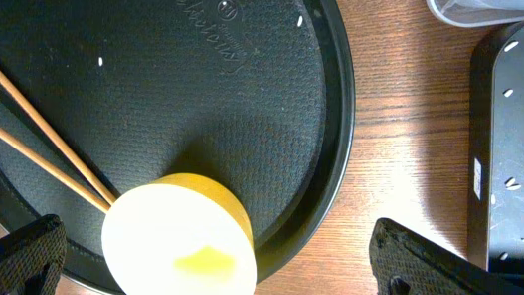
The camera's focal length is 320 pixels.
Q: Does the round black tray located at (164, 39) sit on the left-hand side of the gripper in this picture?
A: yes
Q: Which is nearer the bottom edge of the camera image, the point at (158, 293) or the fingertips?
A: the point at (158, 293)
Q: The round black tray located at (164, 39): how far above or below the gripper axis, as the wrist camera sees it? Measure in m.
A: up: 0.022
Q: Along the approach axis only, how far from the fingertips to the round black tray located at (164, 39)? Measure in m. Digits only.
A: 0.170
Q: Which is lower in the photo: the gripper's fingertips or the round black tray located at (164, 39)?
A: the gripper's fingertips
